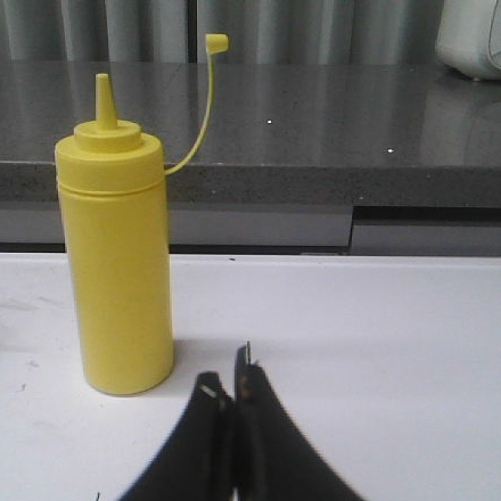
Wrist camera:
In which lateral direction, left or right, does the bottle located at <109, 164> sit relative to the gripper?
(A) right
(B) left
(B)
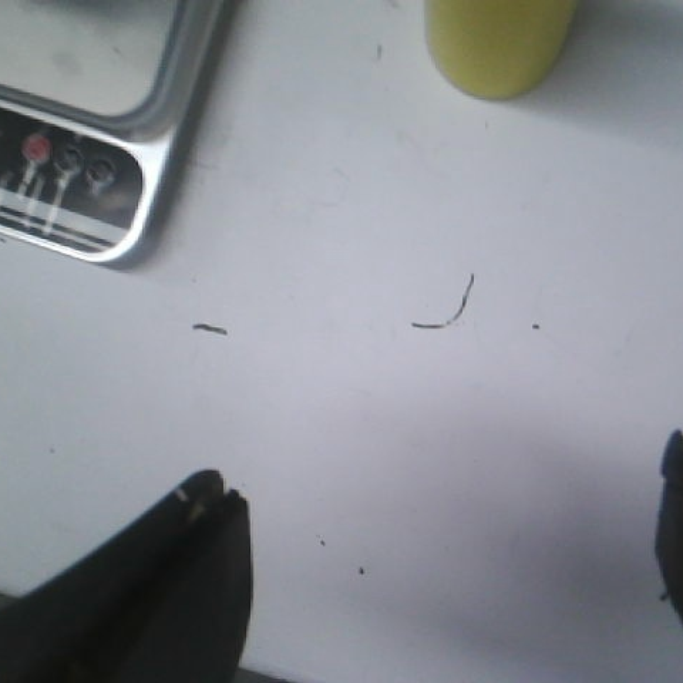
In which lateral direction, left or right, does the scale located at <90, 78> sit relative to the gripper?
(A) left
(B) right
(A)
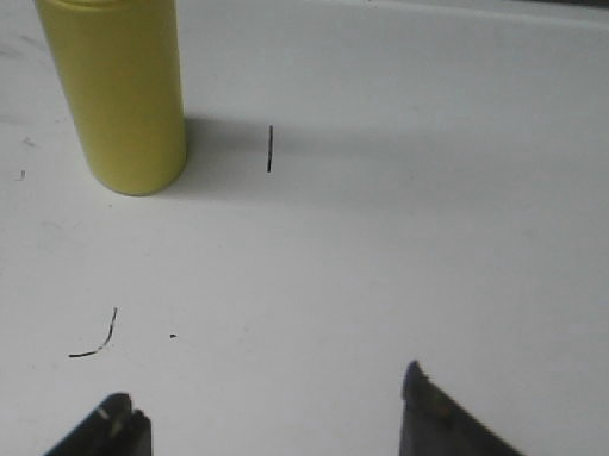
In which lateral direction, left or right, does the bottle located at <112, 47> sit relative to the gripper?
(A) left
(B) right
(A)
